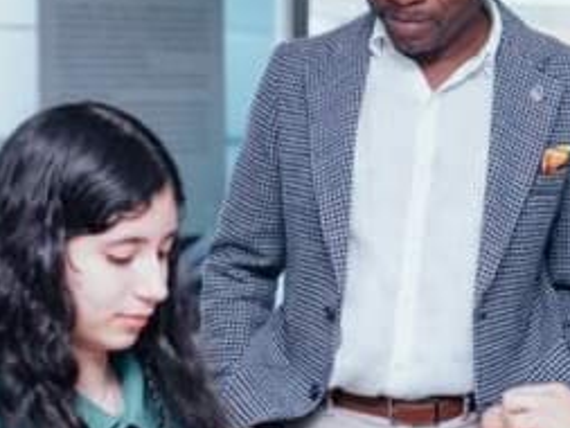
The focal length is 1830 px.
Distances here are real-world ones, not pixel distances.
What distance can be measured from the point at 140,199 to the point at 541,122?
0.70 m

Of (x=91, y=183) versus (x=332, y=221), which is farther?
(x=332, y=221)

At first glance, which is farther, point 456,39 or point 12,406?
point 456,39

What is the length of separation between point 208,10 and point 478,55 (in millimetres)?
6868

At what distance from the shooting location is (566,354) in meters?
2.51

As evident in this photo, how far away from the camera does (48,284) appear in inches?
80.2

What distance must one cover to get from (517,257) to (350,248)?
0.24 metres

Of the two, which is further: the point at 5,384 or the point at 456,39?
the point at 456,39

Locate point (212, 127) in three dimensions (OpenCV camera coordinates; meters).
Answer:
(-0.37, -0.44, 9.35)

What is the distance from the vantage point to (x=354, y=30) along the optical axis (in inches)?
104

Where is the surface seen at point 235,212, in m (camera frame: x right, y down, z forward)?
(-0.07, 0.00, 2.68)

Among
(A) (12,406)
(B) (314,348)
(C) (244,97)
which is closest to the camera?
(A) (12,406)

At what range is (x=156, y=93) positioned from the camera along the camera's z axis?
9.09 metres

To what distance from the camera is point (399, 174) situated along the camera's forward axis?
8.38 feet

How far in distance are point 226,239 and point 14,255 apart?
679mm

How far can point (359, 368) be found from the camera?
251 cm

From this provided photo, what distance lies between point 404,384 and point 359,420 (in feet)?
0.27

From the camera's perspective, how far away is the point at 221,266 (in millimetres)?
2673

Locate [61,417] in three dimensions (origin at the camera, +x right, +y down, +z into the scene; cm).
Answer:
(-24, 22, 200)

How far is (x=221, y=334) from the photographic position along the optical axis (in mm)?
2624

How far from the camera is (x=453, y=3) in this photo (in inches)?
98.4

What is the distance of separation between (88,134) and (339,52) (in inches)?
25.7

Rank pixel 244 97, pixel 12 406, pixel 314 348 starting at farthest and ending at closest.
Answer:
pixel 244 97, pixel 314 348, pixel 12 406
